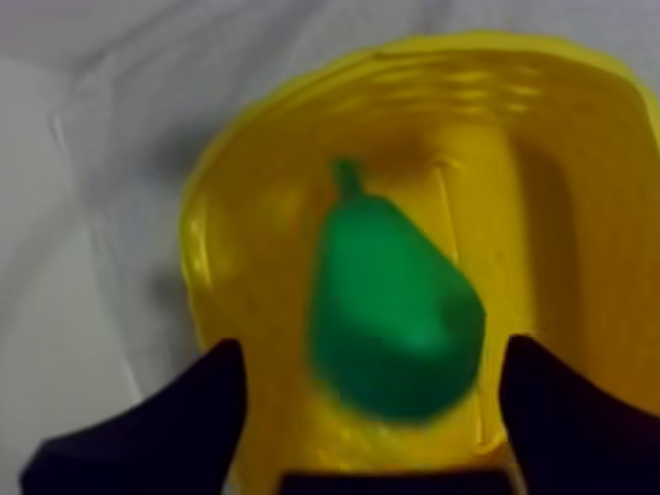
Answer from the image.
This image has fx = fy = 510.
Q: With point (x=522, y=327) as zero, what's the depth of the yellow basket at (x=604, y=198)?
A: That's about -2.3 inches.
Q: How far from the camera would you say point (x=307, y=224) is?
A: I'd estimate 10.7 inches.
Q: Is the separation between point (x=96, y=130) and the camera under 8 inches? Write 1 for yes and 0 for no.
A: 0
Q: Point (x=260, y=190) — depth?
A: That's 9.2 inches.
